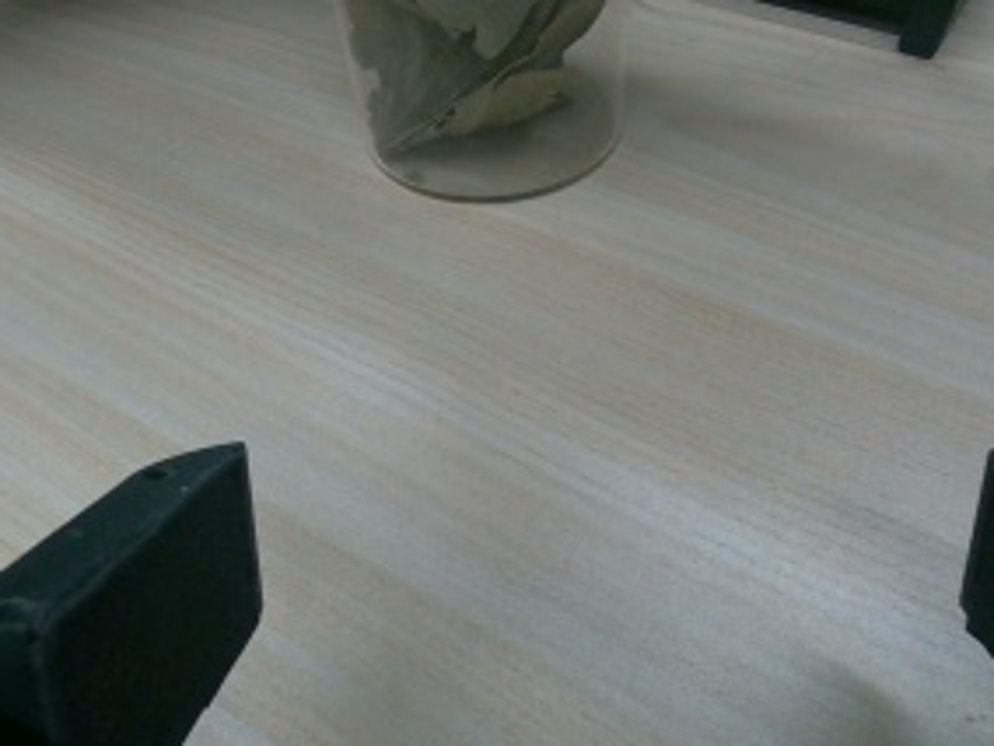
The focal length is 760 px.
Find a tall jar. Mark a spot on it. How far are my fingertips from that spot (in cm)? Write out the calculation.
Where the fingertips would meet: pixel (601, 464), depth ≈ 11.2 cm
Tall jar: pixel (488, 78), depth ≈ 15.7 cm
Ahead = object depth - fingertip depth = 15.7 - 11.2 = 4.5 cm
Right of the fingertips ≈ -2.0 cm
Down from the fingertips ≈ -7.7 cm
Distance = √(ahead² + right² + down²) = √(4.5² + (-2.0)² + (-7.7)²) = 9.1 cm
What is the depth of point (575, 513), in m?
0.13
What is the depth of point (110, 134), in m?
0.20
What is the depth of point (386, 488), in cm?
13.2
